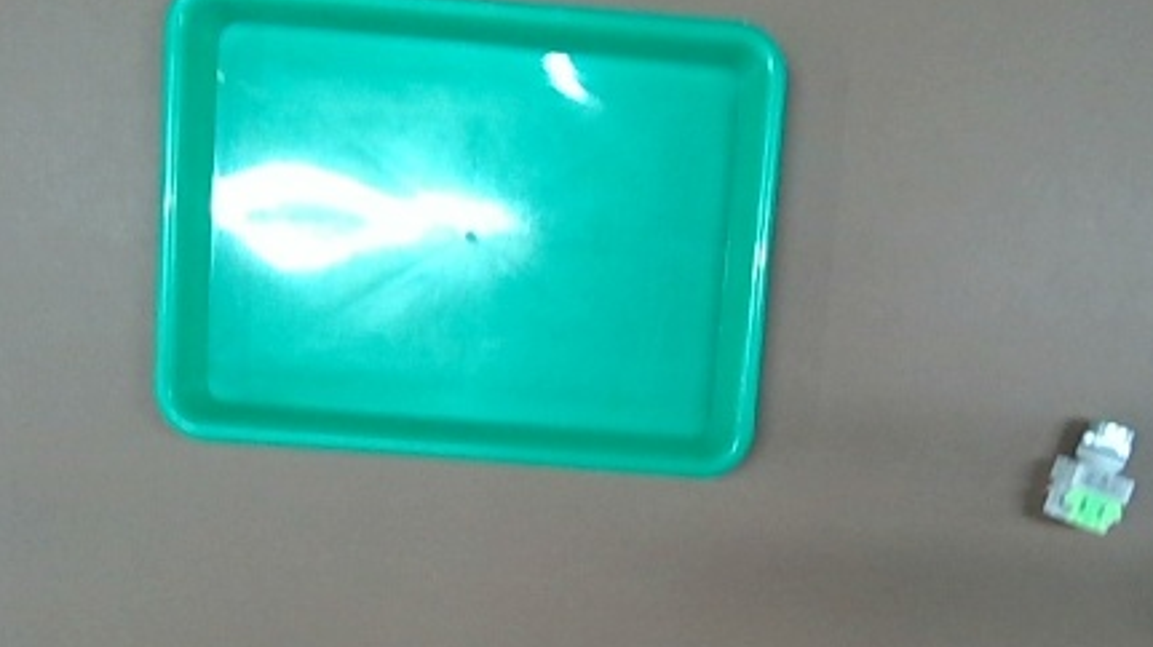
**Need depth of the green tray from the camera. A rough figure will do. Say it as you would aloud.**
five hundred fifty-nine millimetres

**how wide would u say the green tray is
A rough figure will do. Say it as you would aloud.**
three hundred thirty-eight millimetres

